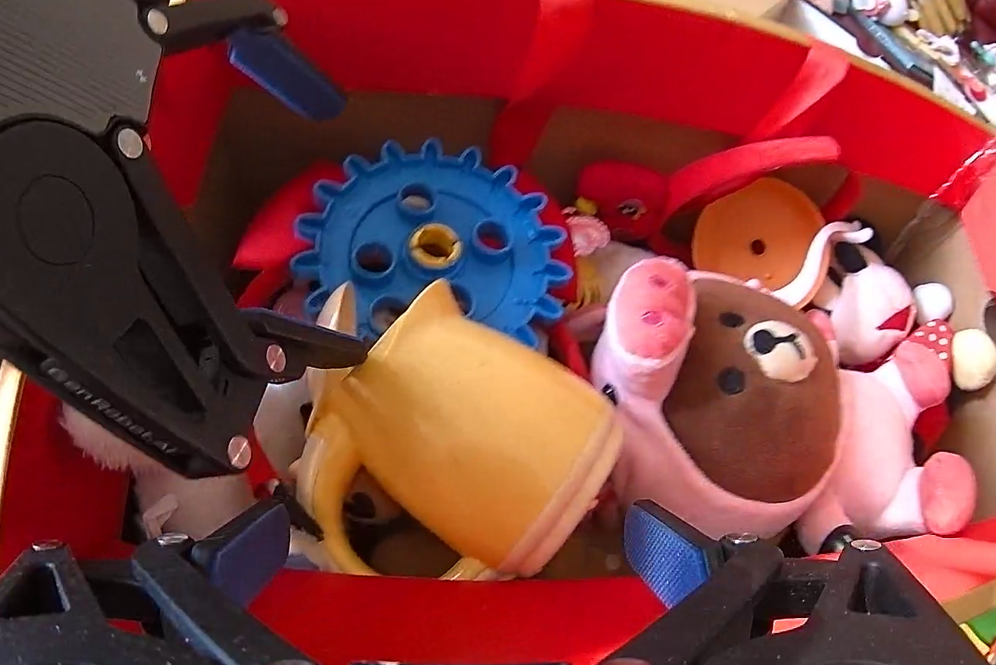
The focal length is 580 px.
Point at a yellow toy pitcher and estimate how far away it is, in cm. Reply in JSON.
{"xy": [489, 441], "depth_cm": 17.9}
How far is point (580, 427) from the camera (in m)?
0.182
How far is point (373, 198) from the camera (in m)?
0.265
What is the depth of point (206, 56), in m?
0.229
